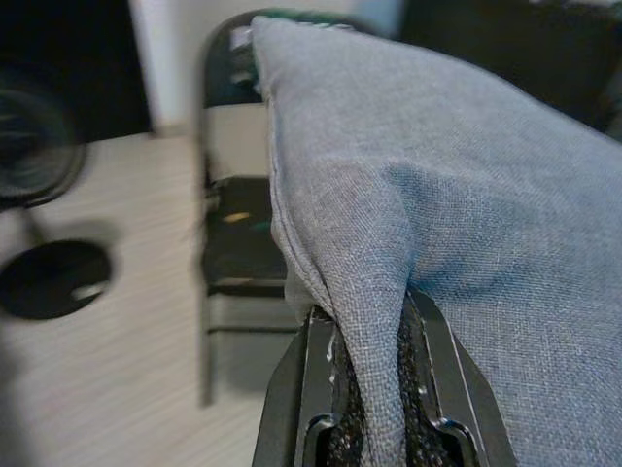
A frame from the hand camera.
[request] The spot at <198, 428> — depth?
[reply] It's 87.5 cm away.
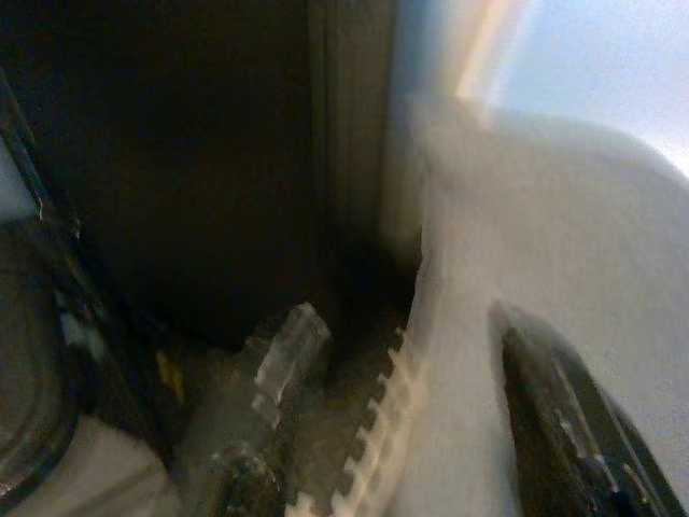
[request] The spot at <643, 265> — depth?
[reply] It's 21.9 cm away.
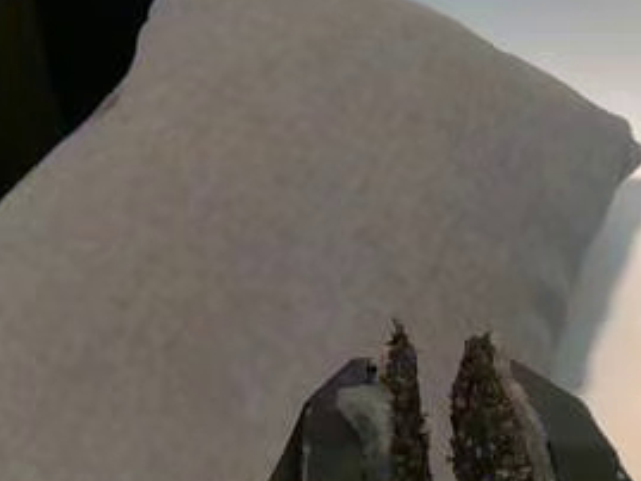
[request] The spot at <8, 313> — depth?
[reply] It's 34.2 cm away.
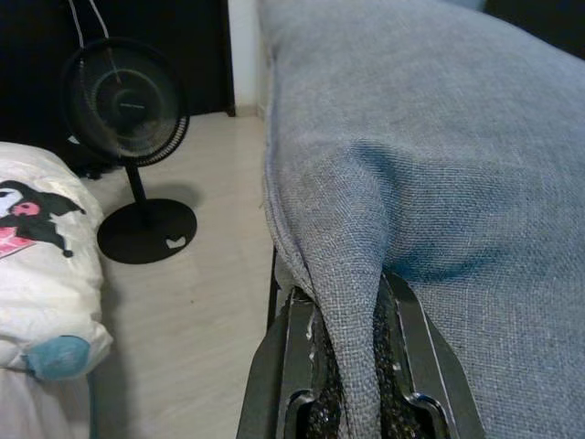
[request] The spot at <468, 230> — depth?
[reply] It's 10.7 cm away.
